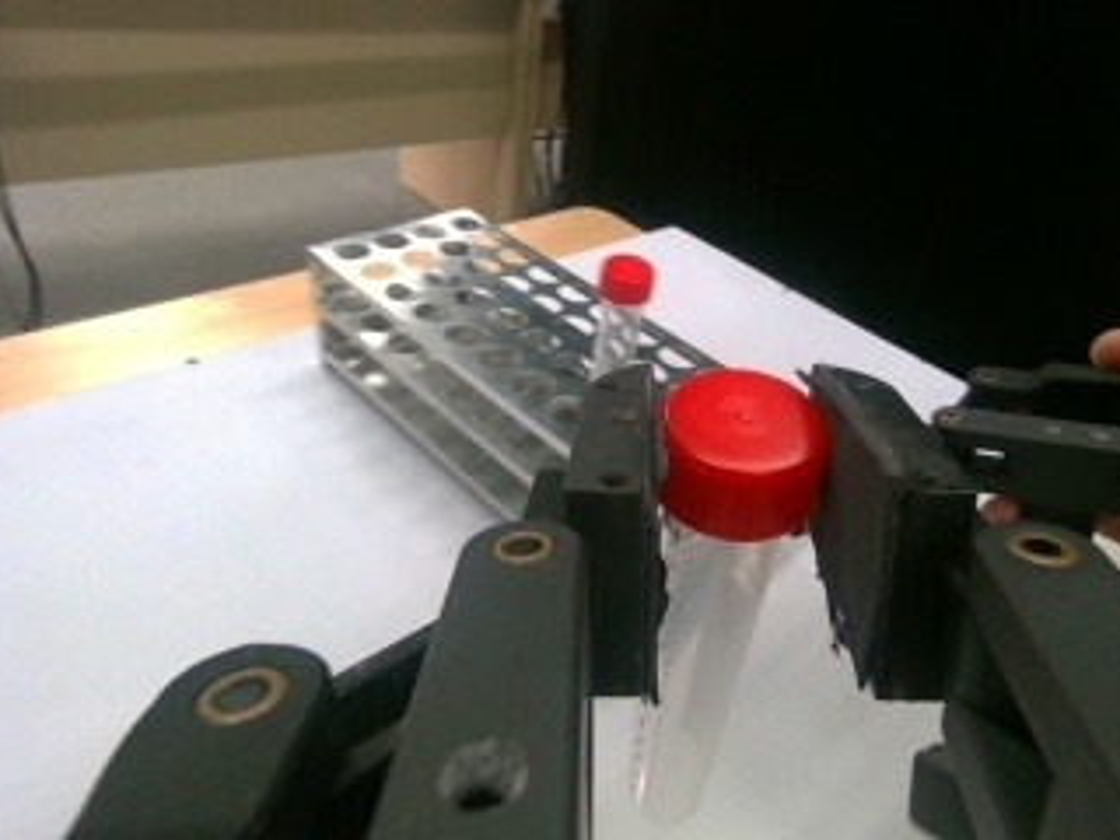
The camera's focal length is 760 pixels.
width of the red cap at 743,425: 2.0 cm.
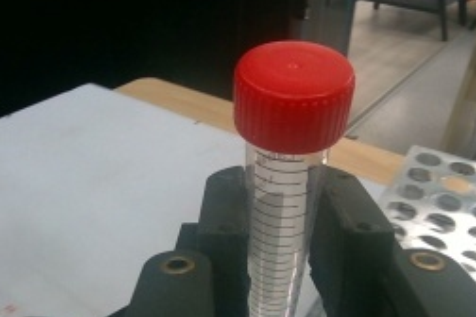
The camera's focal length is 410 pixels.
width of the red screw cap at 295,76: 1.7 cm.
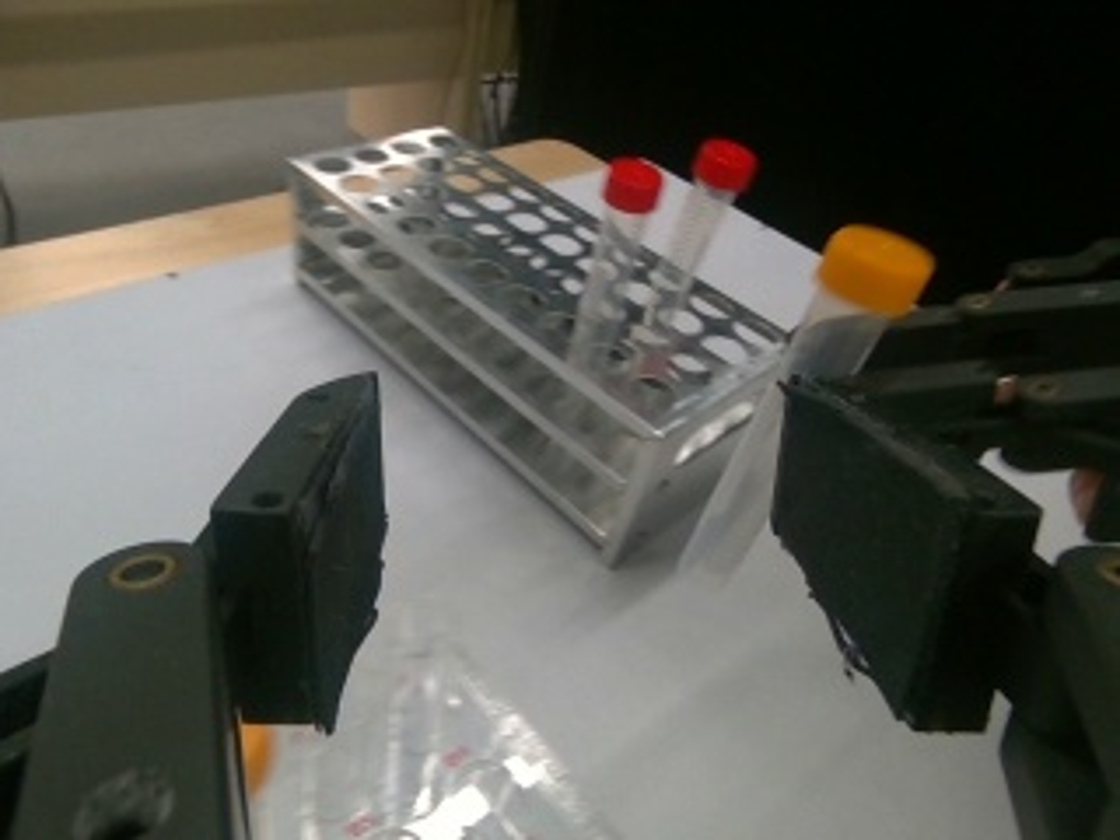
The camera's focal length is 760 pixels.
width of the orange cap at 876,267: 2.1 cm.
